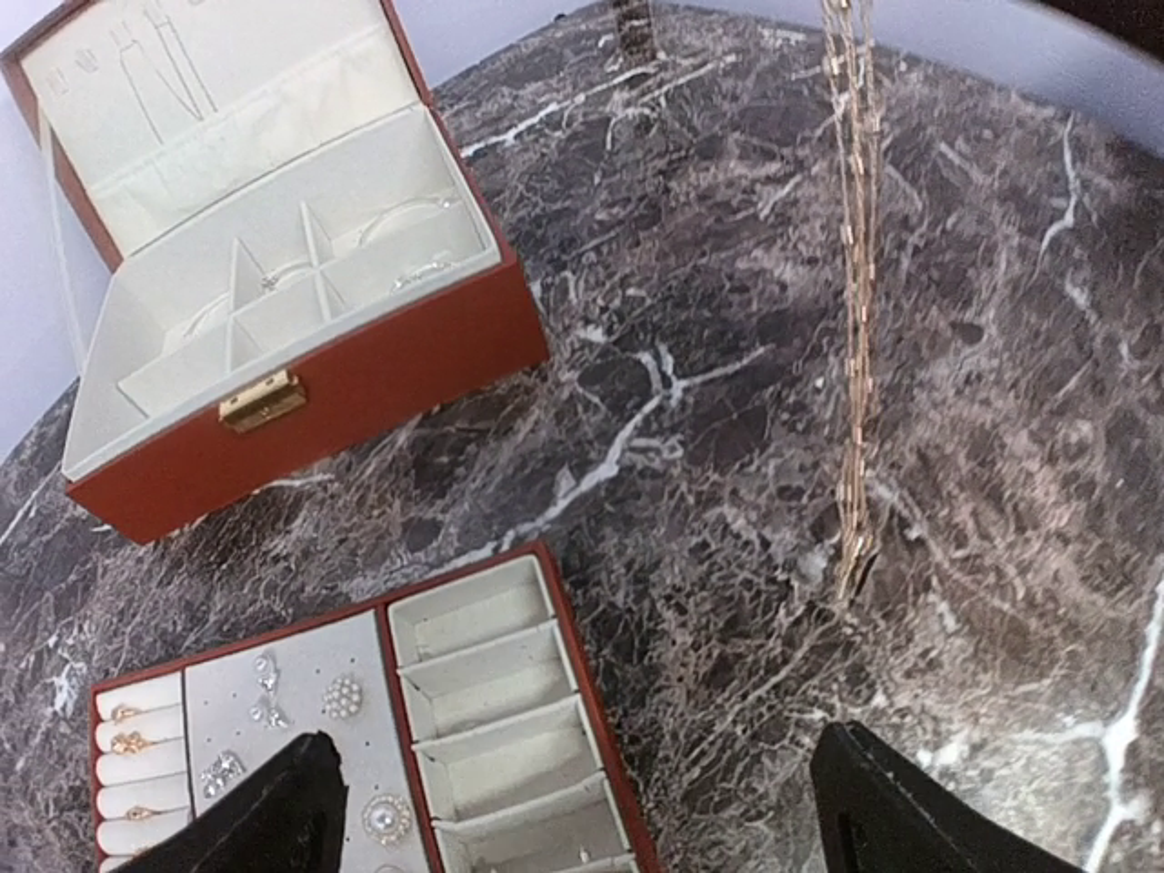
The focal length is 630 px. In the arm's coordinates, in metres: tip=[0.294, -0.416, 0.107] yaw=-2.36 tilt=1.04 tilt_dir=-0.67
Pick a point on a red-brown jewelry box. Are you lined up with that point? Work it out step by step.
Red-brown jewelry box: at (251, 155)
Where the gripper would land if lowered straight down: (637, 789)
Offset right in the image ≈ -0.199 m
Offset up in the image ≈ 0.317 m
Image right, in the arm's axes = (cos(yaw), sin(yaw)) = (cos(-2.36), sin(-2.36)) = (-0.710, -0.704)
Image up, in the arm's axes = (-sin(yaw), cos(yaw)) = (0.704, -0.710)
Move = offset right × image right + offset up × image up = -0.199 × (-0.710, -0.704) + 0.317 × (0.704, -0.710) = (0.364, -0.085) m
Goal = tip + move = (0.294, -0.416) + (0.364, -0.085) = (0.658, -0.501) m
Length of the move = √(0.364² + (-0.085)²) = 0.374 m
Lined up (within 0.02 m)? 0.374 ≥ 0.02, so no
